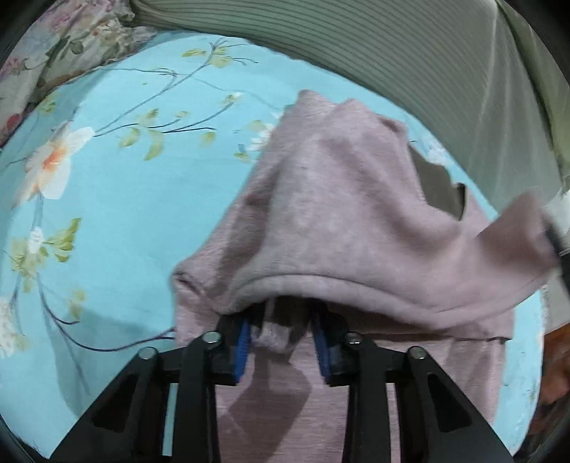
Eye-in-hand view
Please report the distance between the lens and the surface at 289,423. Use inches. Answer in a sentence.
Relative to the camera, the surface at 289,423 sits at a depth of 4.0 inches.

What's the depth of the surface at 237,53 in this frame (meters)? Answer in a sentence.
Seen from the camera, the surface at 237,53 lies at a depth of 0.221 meters.

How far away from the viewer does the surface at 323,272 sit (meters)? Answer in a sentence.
In camera coordinates, the surface at 323,272 has a depth of 0.091 meters.

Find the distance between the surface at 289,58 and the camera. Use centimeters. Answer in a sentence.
The estimated depth of the surface at 289,58 from the camera is 22.8 centimeters.

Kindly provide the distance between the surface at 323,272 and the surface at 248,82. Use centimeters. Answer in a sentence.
The actual distance between the surface at 323,272 and the surface at 248,82 is close to 22.7 centimeters.

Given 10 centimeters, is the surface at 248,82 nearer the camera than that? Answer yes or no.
no

